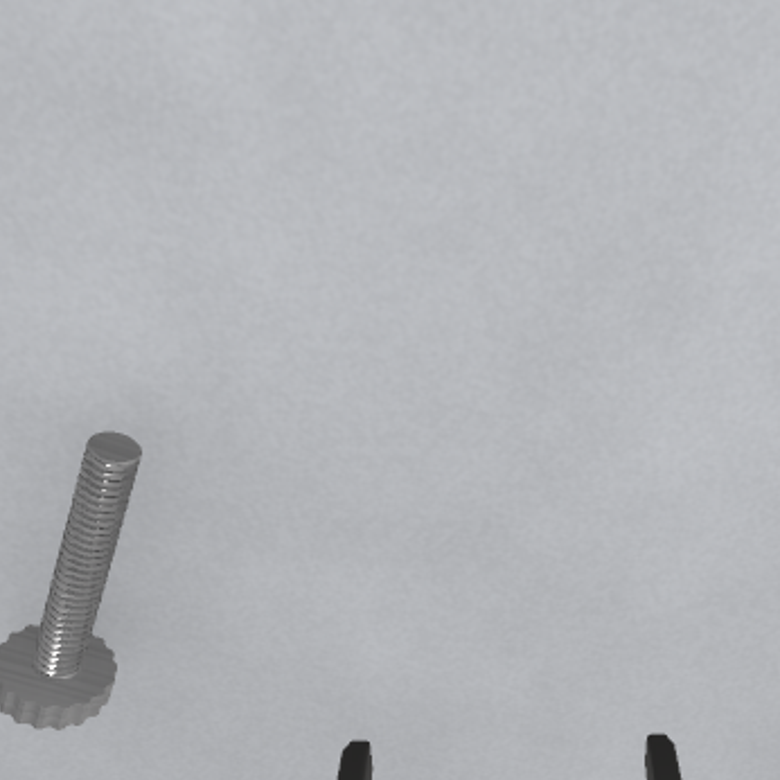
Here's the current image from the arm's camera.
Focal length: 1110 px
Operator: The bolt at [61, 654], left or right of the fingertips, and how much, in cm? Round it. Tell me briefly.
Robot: 4 cm left, more or less.
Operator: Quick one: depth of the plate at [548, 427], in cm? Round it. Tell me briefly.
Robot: About 11 cm from the camera.
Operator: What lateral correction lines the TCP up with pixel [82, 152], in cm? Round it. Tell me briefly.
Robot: For pixel [82, 152]: 3 cm left.
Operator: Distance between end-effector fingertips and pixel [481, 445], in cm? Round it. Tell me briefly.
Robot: About 4 cm.
